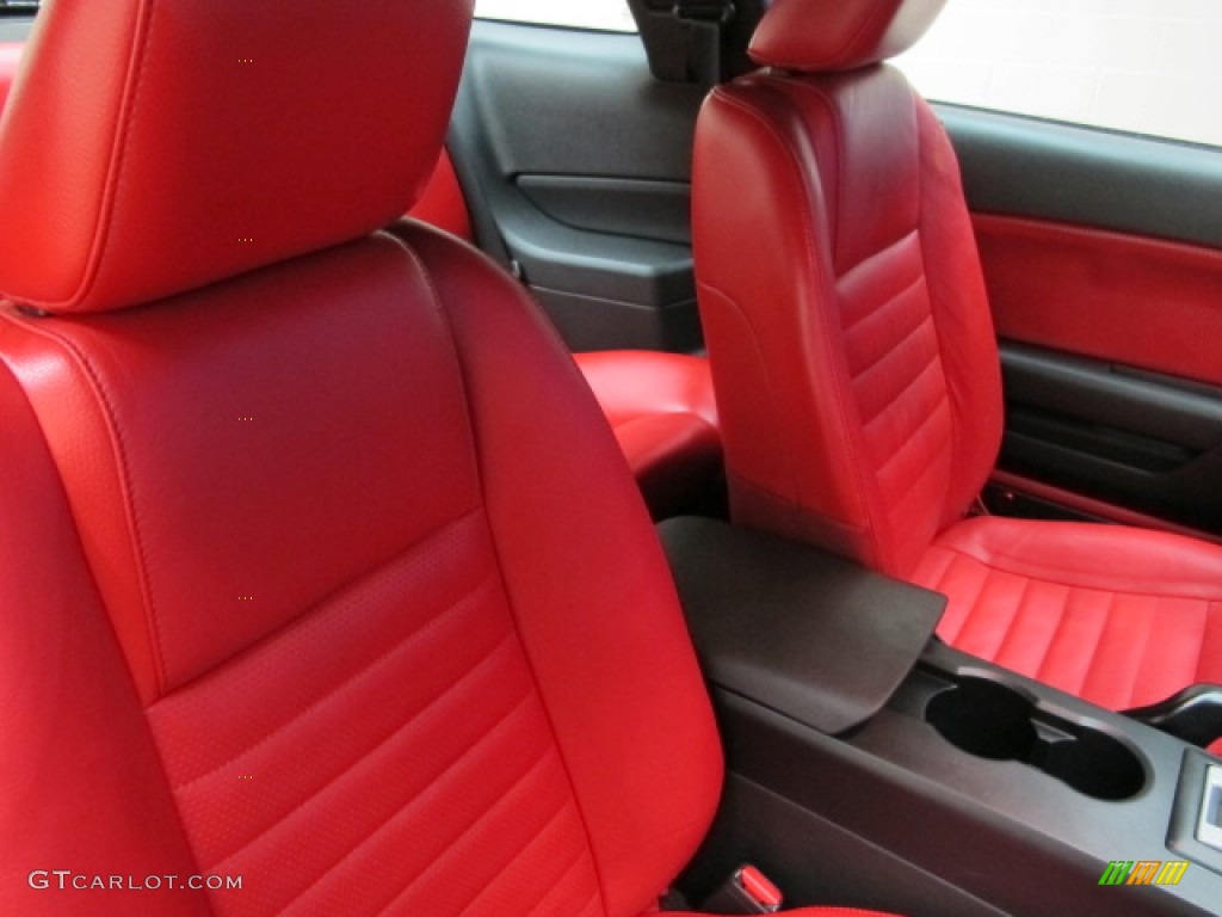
Depth to the cup holder, please.
Answer: roughly 1.33 meters
Depth to the console armrest lid, please.
Answer: roughly 1.34 meters
Depth to the surface at (252, 148), please.
Answer: roughly 0.94 meters
Depth to the surface at (1010, 245), please.
Answer: roughly 1.84 meters
Depth to the surface at (861, 541), please.
Answer: roughly 1.45 meters
